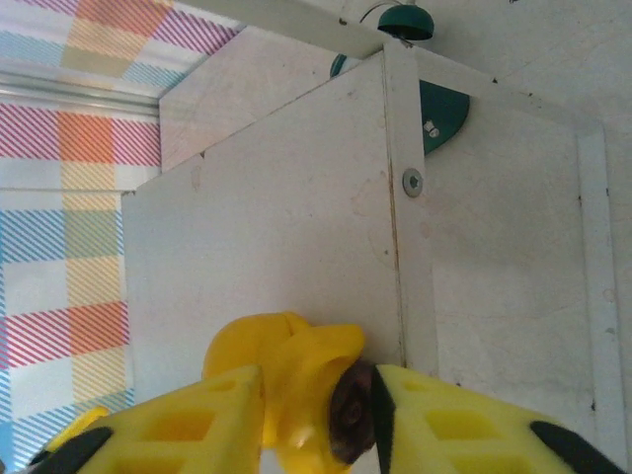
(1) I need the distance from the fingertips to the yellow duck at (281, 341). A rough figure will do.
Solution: About 2 centimetres
